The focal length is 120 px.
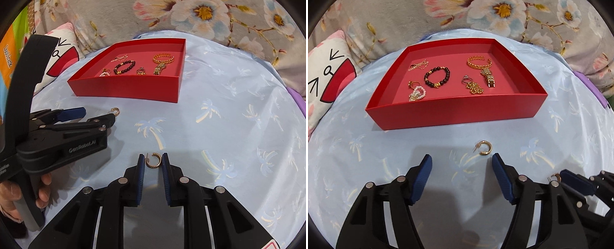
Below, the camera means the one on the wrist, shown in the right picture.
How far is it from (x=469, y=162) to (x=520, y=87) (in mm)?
161

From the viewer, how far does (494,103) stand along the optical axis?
5.04 inches

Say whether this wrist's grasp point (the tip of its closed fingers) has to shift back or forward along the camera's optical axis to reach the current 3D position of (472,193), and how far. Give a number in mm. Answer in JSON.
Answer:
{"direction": "back", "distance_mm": 30}

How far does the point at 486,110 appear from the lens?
13.6 cm

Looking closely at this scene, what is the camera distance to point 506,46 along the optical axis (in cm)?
28.7

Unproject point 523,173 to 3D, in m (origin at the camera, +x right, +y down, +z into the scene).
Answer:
(0.069, 0.055, 0.109)

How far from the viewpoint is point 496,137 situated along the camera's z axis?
140 millimetres

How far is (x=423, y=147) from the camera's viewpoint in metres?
0.134

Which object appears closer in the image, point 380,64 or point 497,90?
point 497,90

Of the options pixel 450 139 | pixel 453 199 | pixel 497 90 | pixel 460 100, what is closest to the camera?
pixel 453 199

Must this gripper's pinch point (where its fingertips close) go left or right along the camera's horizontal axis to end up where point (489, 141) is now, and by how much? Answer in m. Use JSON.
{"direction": "right", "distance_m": 0.035}

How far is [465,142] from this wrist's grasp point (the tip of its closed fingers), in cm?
1.5

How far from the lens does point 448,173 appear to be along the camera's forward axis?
11.4cm

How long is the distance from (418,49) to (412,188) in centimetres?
32.3

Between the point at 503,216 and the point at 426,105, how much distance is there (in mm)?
139

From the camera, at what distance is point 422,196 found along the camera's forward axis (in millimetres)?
98

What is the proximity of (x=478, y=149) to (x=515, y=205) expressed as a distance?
77 millimetres

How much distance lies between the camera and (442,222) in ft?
0.267

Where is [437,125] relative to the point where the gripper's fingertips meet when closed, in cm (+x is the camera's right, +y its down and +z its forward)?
(-3.1, -3.3, 2.3)

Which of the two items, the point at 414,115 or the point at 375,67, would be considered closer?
the point at 414,115

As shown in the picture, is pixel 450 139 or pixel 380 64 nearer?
pixel 450 139

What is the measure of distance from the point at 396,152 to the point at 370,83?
0.256 metres

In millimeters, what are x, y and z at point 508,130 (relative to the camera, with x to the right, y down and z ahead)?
(62, 8, 146)

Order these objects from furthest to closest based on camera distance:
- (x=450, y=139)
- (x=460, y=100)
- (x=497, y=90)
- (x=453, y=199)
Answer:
(x=497, y=90)
(x=450, y=139)
(x=460, y=100)
(x=453, y=199)

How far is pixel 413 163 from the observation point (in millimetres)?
121

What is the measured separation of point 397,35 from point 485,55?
1.082ft

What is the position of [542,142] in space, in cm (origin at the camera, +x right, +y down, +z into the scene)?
(11.2, 2.6, 13.1)
